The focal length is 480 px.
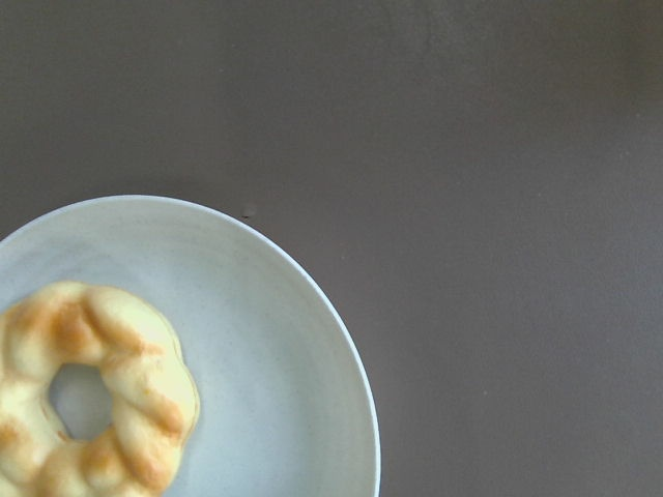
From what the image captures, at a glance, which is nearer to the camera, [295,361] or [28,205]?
[295,361]

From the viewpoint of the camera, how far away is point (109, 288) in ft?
0.71

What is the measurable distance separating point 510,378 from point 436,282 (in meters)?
0.05

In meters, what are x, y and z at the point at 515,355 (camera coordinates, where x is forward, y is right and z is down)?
(0.201, 0.077, 0.046)

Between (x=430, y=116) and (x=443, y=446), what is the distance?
0.14 m

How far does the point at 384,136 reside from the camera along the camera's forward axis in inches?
8.35

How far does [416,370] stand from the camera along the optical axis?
8.15 inches

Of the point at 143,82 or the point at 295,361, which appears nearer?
the point at 295,361

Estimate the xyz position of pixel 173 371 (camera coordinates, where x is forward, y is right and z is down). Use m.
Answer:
(0.208, -0.069, 0.054)

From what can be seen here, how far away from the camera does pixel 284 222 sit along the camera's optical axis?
0.22 m

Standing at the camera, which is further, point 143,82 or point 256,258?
point 143,82

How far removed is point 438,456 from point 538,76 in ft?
0.55

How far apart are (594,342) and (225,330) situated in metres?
0.16

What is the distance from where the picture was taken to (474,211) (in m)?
0.20

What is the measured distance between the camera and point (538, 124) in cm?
20.3

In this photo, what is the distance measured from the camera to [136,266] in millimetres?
220

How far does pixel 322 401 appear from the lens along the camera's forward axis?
0.21m

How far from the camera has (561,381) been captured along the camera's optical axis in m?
0.20

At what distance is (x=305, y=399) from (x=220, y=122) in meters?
0.13

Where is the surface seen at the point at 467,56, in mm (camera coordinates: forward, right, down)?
(208, 58, -83)

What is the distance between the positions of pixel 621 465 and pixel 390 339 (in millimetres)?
105
